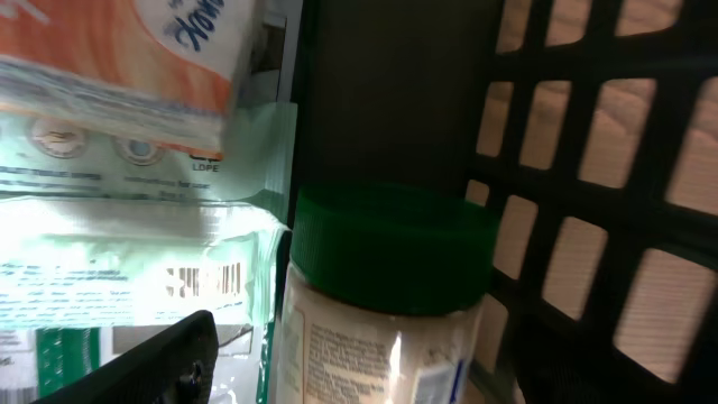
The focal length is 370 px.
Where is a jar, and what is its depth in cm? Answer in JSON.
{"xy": [389, 269], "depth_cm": 9.4}
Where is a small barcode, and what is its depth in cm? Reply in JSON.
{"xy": [434, 383], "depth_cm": 10.4}
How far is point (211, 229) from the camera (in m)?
0.116
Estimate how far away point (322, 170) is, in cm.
14.1
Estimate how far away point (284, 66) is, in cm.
12.7
